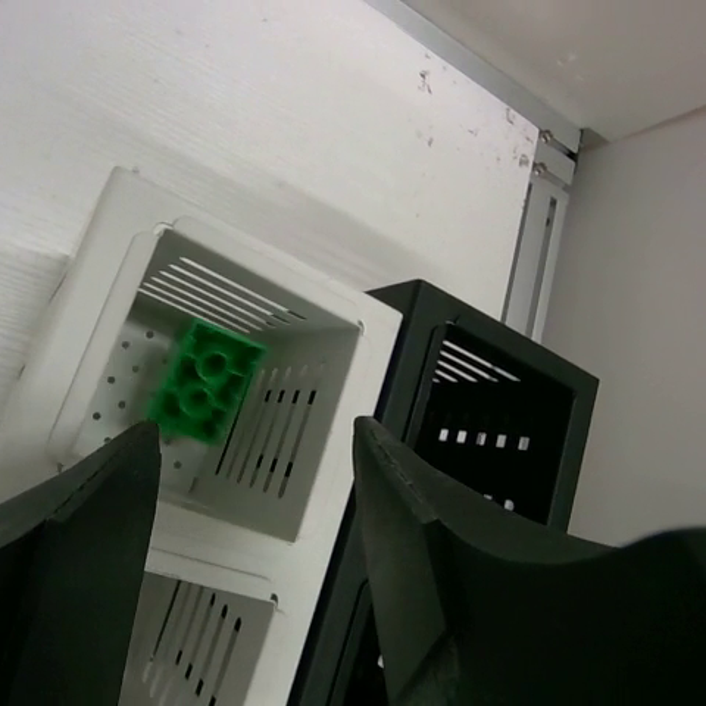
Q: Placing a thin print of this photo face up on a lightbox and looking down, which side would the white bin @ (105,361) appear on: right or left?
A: left
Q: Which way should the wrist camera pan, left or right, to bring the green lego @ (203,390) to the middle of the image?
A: left
